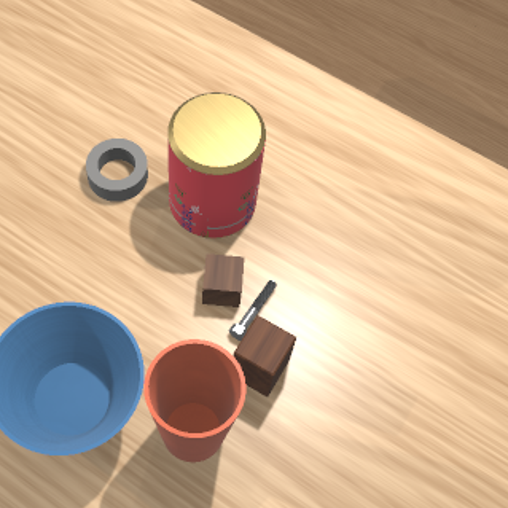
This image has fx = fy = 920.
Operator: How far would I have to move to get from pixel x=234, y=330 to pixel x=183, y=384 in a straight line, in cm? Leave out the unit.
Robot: 7.1
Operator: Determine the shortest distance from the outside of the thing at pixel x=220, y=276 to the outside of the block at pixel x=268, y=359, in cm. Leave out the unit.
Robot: 2.9
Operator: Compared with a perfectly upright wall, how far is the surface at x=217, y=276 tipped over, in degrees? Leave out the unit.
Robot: 90
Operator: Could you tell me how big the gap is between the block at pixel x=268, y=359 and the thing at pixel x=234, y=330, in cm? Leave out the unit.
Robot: 0.5
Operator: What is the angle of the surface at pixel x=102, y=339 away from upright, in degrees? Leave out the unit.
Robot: 26
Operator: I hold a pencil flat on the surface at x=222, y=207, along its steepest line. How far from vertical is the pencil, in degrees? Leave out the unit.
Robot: 0
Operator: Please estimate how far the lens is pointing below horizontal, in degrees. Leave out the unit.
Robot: 63
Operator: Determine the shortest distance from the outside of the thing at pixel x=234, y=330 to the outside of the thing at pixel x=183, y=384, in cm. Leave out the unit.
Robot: 5.6
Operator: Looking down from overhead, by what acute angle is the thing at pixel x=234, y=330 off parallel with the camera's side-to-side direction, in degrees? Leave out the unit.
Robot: 57
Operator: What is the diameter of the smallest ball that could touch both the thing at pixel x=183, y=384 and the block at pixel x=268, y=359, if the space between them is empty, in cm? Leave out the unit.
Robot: 2.3
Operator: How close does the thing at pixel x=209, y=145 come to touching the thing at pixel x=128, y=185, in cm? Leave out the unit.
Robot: 2.3
